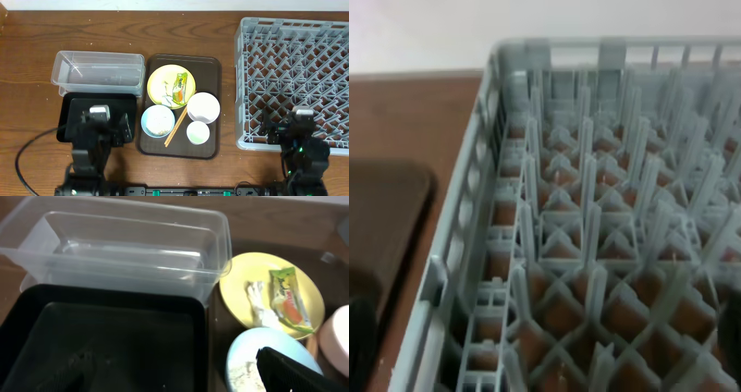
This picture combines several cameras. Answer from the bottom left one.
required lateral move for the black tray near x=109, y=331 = Left.
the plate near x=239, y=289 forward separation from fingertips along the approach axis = 23.4 cm.
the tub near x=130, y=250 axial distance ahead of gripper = 29.8 cm.
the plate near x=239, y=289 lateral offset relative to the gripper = Right: 12.1 cm.
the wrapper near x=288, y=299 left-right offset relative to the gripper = Right: 20.2 cm.
